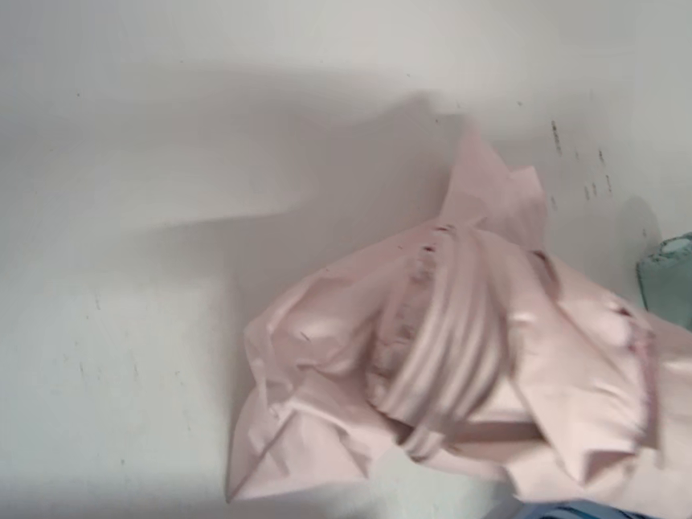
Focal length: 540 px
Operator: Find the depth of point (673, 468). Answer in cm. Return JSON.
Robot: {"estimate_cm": 16.1}
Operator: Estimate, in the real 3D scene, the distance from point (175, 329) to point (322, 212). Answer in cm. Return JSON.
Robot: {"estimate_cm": 7.4}
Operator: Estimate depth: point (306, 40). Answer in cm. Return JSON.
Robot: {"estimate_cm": 23.0}
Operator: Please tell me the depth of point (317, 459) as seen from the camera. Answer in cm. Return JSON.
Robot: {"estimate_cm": 18.2}
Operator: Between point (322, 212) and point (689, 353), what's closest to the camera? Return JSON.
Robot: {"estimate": "point (689, 353)"}
